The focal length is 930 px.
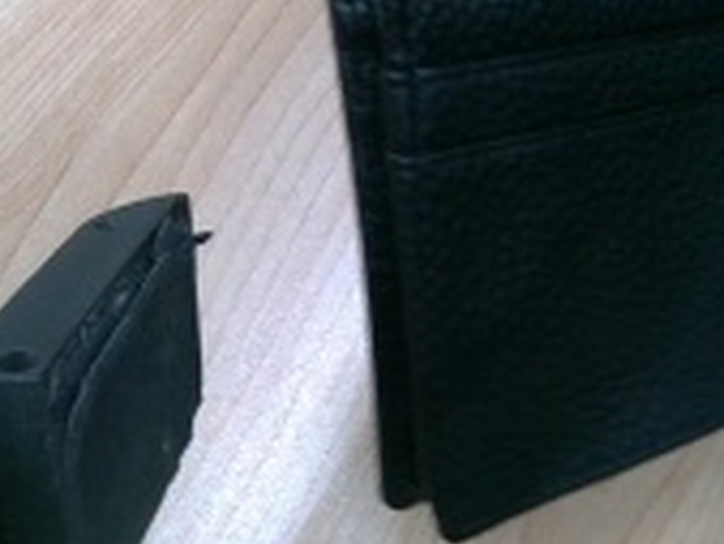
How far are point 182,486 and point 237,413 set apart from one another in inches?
0.66

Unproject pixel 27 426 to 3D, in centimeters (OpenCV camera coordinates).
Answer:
(-2.3, 1.1, 6.8)

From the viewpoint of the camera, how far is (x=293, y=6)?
0.228m

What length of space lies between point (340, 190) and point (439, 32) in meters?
0.097

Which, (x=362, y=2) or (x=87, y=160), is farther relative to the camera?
(x=87, y=160)

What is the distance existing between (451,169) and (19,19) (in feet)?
0.492

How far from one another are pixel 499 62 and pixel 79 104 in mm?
128

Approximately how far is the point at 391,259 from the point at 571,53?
0.118 ft

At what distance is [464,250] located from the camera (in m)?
0.123

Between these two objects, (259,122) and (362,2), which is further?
(259,122)

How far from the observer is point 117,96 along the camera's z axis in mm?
215

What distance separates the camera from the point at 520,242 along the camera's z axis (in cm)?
12.6

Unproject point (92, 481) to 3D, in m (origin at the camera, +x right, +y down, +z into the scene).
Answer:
(-0.021, 0.016, 0.074)

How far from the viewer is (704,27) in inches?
4.57

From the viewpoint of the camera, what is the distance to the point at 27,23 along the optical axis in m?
0.222

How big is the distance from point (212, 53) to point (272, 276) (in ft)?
0.199

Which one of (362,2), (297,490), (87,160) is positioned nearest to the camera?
(362,2)

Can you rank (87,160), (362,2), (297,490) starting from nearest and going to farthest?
(362,2)
(297,490)
(87,160)

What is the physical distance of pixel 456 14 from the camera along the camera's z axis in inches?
4.40

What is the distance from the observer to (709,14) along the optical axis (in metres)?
0.113

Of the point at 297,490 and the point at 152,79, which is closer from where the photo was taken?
the point at 297,490

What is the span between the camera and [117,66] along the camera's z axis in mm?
218

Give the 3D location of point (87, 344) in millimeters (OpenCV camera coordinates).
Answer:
(-21, 6, 74)
